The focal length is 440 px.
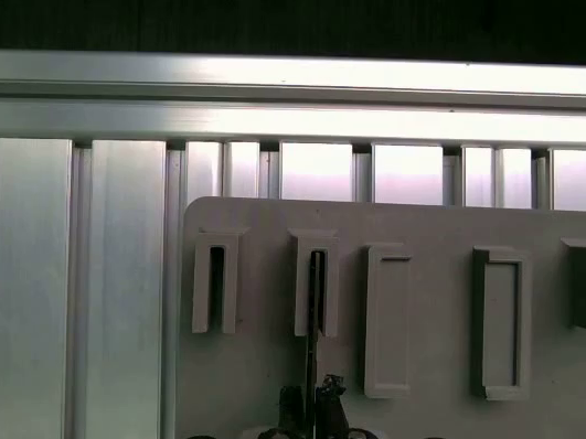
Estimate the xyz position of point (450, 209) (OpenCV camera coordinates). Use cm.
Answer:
(6.5, -0.4, 18.4)

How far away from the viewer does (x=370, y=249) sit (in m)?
0.17

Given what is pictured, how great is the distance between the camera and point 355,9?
102.5 centimetres

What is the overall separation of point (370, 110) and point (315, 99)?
24 millimetres

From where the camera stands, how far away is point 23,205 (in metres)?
0.18

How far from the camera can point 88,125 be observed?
17.9 centimetres

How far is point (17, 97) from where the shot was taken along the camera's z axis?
0.583ft

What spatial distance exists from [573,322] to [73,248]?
0.688 feet

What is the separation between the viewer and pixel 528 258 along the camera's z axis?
175mm

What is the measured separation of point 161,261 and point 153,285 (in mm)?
10

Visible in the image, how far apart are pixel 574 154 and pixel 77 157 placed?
21.5 cm

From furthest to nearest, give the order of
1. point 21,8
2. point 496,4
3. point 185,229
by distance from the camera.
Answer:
point 496,4
point 21,8
point 185,229

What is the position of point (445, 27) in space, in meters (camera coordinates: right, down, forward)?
(0.361, -0.458, 1.042)

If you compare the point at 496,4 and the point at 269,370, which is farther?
the point at 496,4

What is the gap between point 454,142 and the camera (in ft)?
0.63

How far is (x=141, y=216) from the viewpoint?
0.589 ft

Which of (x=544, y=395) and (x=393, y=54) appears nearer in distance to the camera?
(x=544, y=395)
